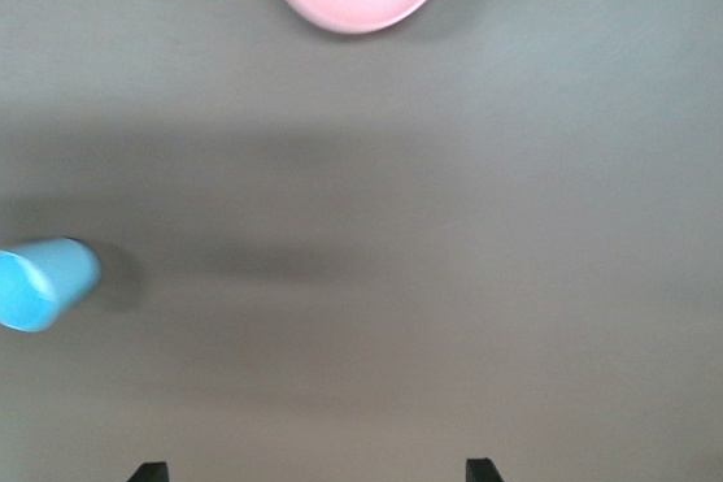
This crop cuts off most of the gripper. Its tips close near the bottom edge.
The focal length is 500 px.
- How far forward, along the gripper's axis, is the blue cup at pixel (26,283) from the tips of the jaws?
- About 32.1 cm, forward only.
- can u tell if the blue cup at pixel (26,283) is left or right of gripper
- Hmm, left.
